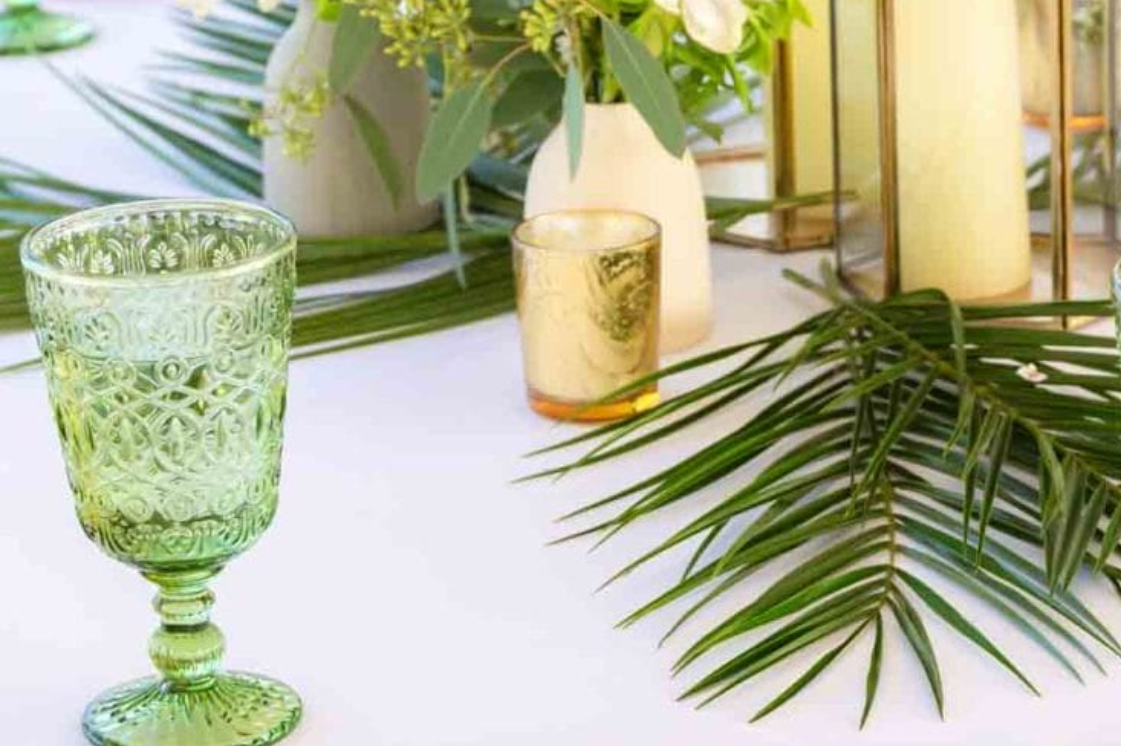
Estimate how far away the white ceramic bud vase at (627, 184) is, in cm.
146.2
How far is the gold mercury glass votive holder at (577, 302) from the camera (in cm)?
138.5
